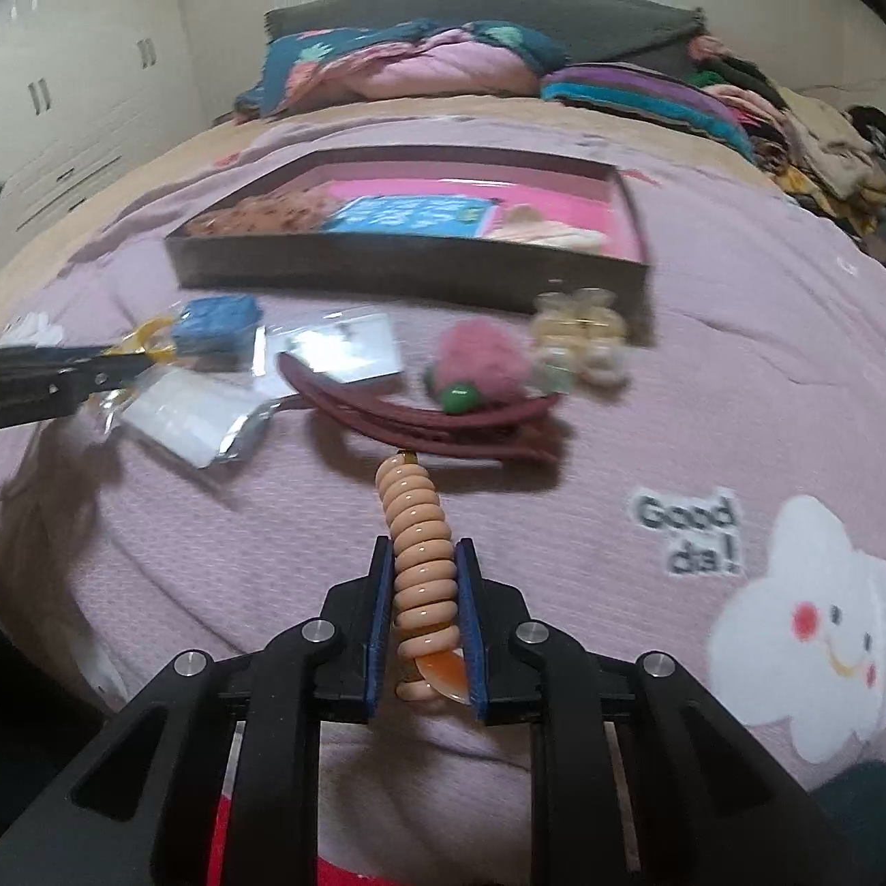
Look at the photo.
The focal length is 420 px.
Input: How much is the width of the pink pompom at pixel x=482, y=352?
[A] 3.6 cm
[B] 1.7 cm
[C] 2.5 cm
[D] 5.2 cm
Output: A
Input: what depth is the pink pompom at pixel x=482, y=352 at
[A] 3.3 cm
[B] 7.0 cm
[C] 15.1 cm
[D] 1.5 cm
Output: C
